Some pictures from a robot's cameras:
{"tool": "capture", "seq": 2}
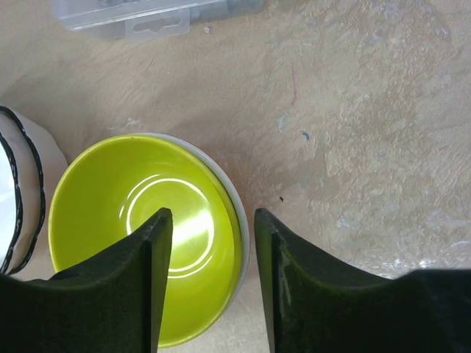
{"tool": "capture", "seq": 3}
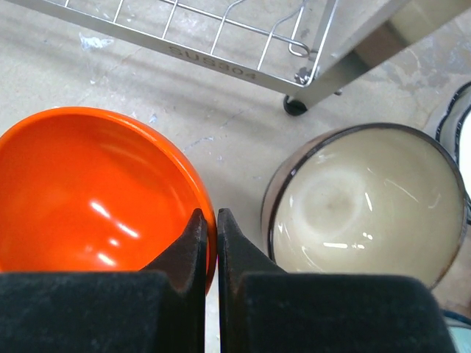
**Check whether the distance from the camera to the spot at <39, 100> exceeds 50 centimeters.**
no

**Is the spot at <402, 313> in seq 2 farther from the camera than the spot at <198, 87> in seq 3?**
no

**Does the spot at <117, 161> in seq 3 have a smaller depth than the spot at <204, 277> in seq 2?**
yes

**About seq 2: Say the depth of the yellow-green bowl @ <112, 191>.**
19.6 centimeters

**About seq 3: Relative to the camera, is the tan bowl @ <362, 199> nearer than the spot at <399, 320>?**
no

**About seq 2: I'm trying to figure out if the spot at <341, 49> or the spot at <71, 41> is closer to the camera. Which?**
the spot at <341, 49>

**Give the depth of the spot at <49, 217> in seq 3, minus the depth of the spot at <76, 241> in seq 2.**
-2.6 centimeters

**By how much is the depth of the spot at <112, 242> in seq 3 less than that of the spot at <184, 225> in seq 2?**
3.6 centimeters

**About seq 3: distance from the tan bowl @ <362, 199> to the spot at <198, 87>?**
16.8 centimeters

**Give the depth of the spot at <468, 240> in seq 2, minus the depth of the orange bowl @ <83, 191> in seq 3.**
3.2 centimeters

